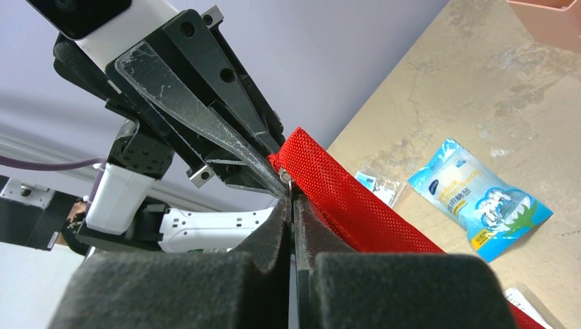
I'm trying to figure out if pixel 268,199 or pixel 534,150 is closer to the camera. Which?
Pixel 534,150, by the look of it.

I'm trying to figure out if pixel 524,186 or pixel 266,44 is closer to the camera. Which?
Pixel 524,186, by the look of it.

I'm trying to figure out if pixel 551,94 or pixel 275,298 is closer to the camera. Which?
Pixel 275,298, by the look of it.

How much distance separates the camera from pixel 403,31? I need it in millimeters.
It's roughly 629 millimetres from the lens.

